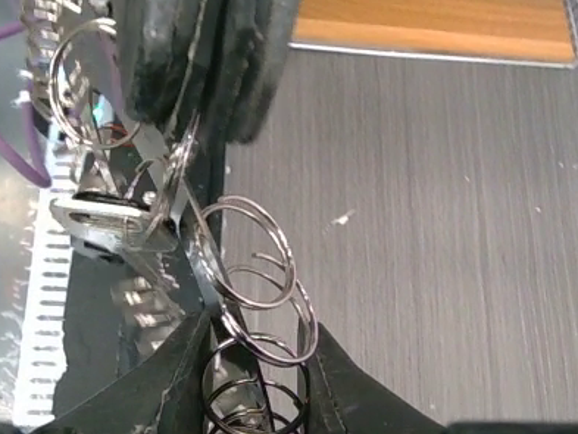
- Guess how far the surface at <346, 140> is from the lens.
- 50.8 centimeters
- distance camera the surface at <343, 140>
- 50.7 centimeters
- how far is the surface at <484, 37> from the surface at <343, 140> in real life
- 18.0 centimeters
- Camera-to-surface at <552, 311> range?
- 50.2 centimeters
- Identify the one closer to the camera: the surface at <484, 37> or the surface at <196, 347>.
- the surface at <196, 347>
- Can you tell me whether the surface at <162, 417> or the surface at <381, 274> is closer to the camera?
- the surface at <162, 417>
